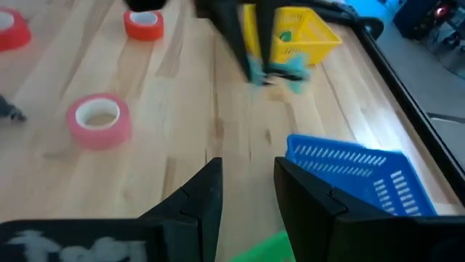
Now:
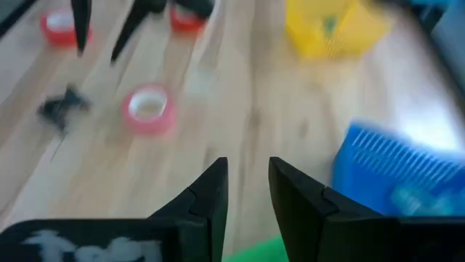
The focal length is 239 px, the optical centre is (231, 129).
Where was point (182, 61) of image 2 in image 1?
[139, 69]
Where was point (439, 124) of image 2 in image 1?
[386, 129]
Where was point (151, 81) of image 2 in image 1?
[103, 90]
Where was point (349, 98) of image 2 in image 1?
[308, 106]
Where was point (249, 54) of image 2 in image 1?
[209, 63]
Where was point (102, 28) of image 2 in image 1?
[43, 31]
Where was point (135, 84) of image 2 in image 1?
[84, 93]
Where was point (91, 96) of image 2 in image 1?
[29, 106]
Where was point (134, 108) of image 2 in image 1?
[81, 117]
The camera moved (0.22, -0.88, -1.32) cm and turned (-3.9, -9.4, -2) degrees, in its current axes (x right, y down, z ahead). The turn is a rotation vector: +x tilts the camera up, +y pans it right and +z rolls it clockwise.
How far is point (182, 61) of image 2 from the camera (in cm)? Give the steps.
Match in image 1: (139, 69)
Lens distortion: small
Without the rotation = (139, 69) rotated by (3.9, 9.4, 2) degrees = (183, 52)
Parallax in y = 52 - 61 = -9 px, too small to triangulate
Depth ≈ 36.0 cm
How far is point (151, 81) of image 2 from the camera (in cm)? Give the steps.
Match in image 1: (103, 90)
Lens distortion: small
Without the rotation = (103, 90) rotated by (3.9, 9.4, 2) degrees = (150, 73)
Parallax in y = 73 - 81 = -8 px, too small to triangulate
Depth ≈ 33.2 cm
